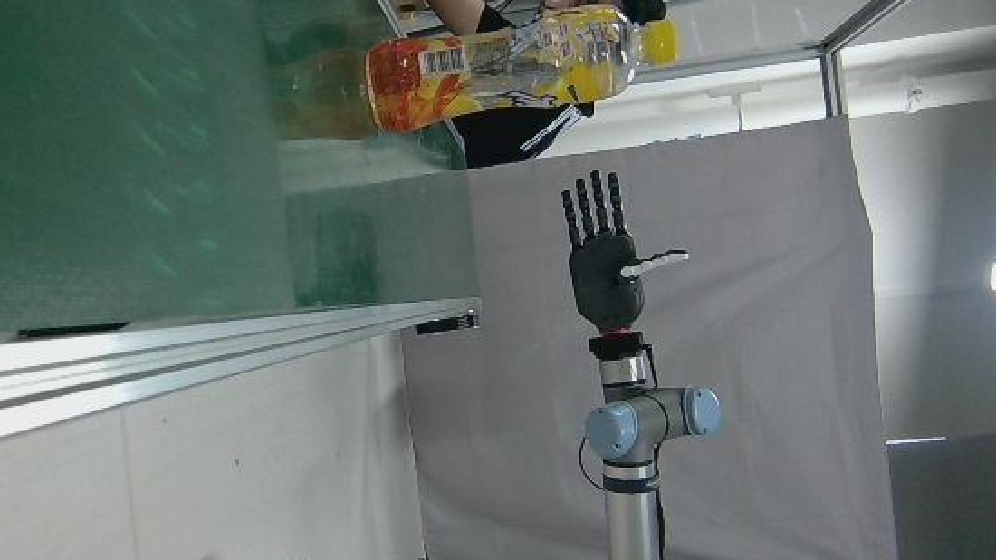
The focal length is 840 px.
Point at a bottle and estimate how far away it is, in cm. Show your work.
Location: (446, 66)
Edge pixels: (516, 27), (530, 105)
Span in pixels = √((530 − 516)² + (105 − 27)²) = 79 px
True span ≈ 6.2 cm
Depth = focal length × true span / span in pixels = 840 × 6.2 / 79 = 65.9 cm
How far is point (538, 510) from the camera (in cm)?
171.4
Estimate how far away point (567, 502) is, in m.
1.704
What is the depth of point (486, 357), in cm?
172.4
